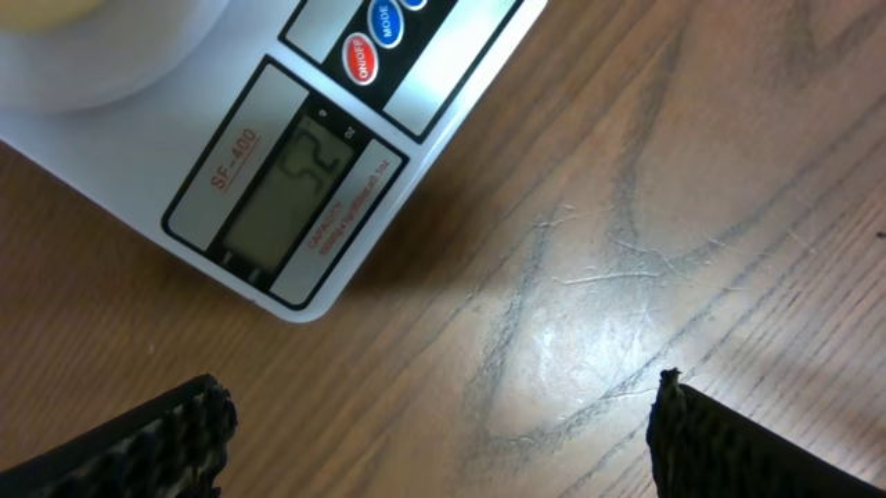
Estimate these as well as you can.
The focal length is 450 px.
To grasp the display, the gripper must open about 2.0 centimeters.
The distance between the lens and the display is 15.1 centimeters.
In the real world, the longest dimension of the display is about 5.2 centimeters.
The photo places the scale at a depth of 14.8 centimeters.
